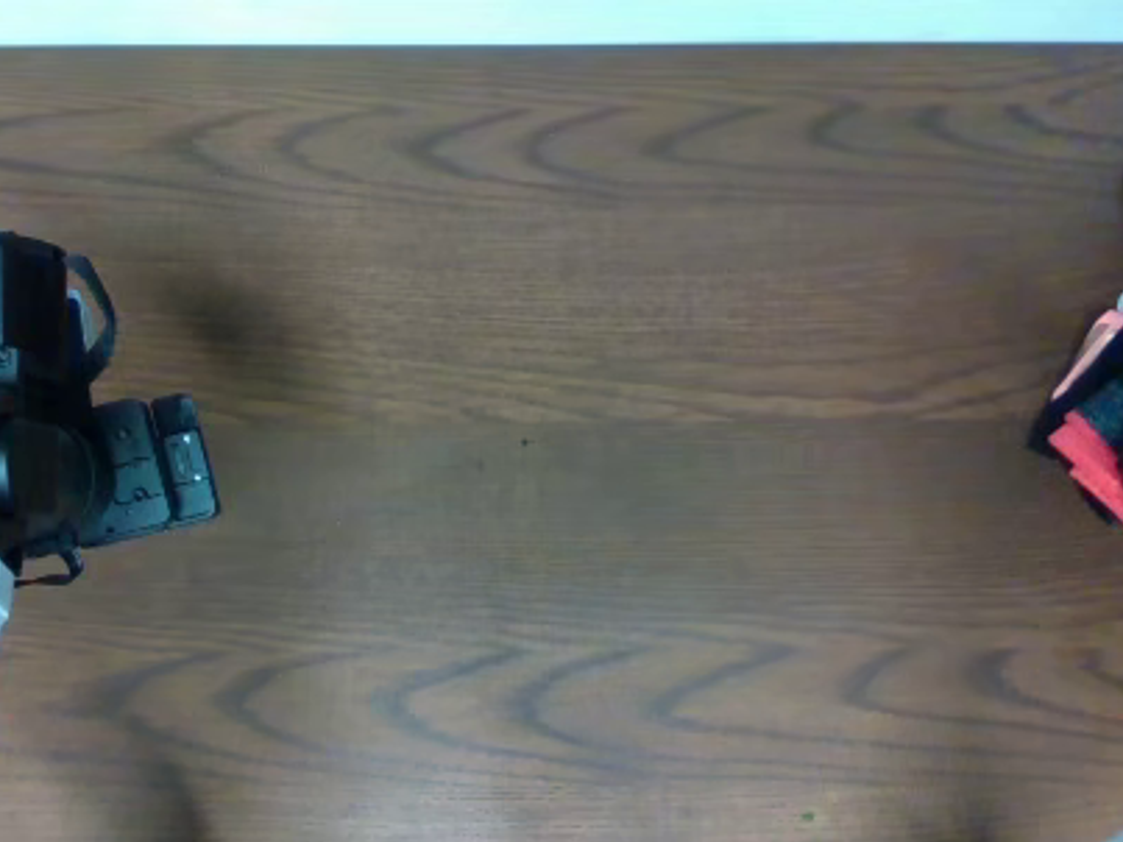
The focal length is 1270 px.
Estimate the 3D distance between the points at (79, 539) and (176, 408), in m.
0.084
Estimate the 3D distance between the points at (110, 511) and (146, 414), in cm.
5.1
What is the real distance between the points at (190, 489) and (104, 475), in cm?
5.0
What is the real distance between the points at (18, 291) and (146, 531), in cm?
15.1
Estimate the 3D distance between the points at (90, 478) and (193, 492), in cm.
6.9
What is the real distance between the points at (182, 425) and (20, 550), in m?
0.179
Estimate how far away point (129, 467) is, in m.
0.629
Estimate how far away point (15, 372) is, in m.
0.507
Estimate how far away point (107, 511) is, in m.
0.629
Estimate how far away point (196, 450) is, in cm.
64.9
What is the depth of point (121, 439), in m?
0.630
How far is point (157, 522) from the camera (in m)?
0.628
